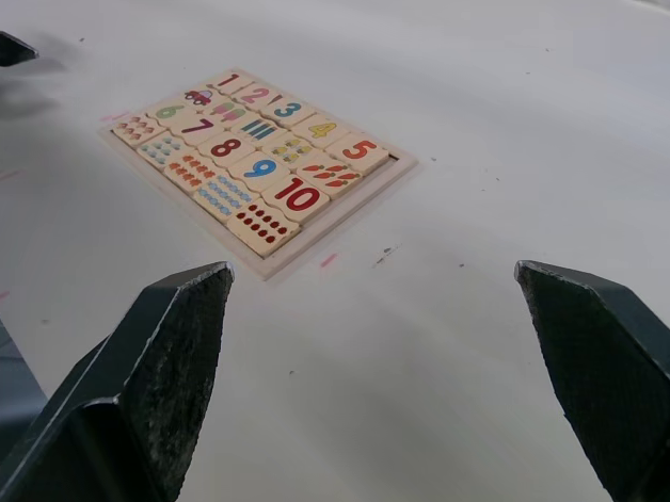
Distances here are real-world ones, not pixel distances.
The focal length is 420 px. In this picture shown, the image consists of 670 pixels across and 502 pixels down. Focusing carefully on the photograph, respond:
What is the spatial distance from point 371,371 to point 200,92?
0.272 meters

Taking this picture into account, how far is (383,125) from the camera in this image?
294 millimetres

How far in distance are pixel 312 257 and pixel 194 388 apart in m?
0.146

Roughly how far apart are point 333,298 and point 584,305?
13.6 cm

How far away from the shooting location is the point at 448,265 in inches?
8.30

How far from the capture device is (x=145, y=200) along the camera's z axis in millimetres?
258

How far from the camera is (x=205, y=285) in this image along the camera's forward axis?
0.085m

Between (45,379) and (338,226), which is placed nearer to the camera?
(45,379)

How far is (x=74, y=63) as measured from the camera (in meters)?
0.391

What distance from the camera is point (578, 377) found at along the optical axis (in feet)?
0.253

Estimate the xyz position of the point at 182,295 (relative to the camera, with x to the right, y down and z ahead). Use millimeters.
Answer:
(-27, 8, 74)

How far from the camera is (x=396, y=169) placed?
262 millimetres

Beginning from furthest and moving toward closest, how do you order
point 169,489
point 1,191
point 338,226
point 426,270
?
point 1,191
point 338,226
point 426,270
point 169,489

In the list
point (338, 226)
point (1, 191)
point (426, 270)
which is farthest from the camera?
point (1, 191)

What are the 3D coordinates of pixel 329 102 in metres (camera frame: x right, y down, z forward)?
(-0.004, -0.113, 0.316)

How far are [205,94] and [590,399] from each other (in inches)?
13.26

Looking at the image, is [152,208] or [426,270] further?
[152,208]

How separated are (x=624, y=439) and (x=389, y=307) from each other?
134mm

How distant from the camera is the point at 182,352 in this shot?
2.83 inches

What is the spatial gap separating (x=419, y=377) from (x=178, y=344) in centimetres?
12.4

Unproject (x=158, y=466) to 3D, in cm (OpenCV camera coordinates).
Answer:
(-2.7, 3.3, 6.3)

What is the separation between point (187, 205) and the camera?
251mm

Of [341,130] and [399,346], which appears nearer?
[399,346]
